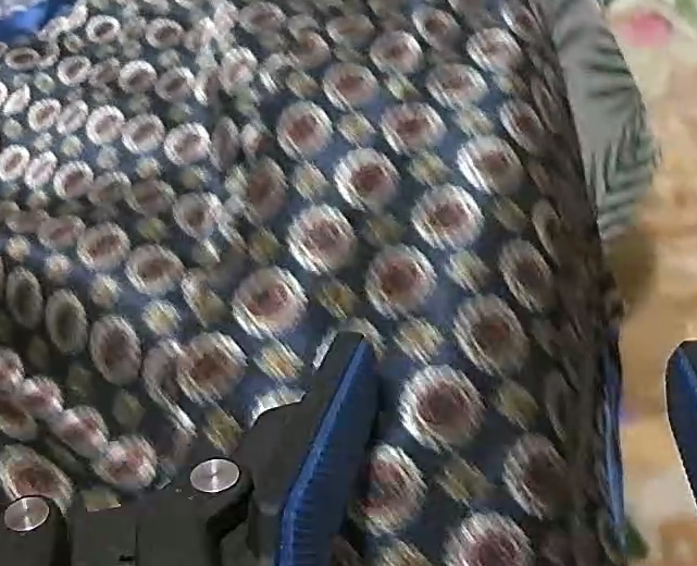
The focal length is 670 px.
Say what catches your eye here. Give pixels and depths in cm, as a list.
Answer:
- floral bedspread [692,130]: 45.8 cm

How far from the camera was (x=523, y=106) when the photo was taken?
0.545 feet

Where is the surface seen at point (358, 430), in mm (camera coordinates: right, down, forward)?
(1, 24, 109)

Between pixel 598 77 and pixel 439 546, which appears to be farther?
pixel 598 77

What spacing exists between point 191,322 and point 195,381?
0.014 metres

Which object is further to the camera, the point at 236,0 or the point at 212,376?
the point at 236,0

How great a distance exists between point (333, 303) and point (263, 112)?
6.5 cm

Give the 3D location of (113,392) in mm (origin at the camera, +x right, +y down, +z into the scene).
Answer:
(-56, 26, 149)

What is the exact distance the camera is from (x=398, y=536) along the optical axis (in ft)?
0.358

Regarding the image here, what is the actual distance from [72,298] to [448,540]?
10.6cm

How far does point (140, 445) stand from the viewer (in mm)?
143

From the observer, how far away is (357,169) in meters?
0.159

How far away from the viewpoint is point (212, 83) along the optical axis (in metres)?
0.202

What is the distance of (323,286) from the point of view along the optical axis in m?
0.143

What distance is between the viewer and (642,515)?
1.056 feet

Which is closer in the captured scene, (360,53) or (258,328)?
(258,328)

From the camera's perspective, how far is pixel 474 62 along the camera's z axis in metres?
0.174

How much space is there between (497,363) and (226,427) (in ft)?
0.184
